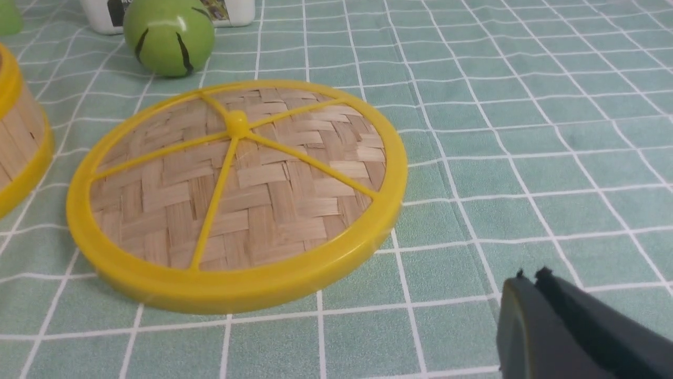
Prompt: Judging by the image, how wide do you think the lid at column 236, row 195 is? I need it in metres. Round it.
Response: Approx. 0.20 metres

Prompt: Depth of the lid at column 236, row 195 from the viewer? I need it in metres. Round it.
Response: Approx. 0.27 metres

